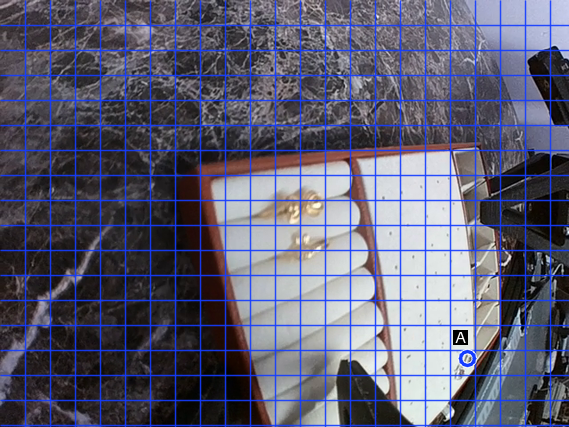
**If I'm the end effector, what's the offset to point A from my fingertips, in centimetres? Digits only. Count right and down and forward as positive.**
[+11.7, +5.8, +4.0]

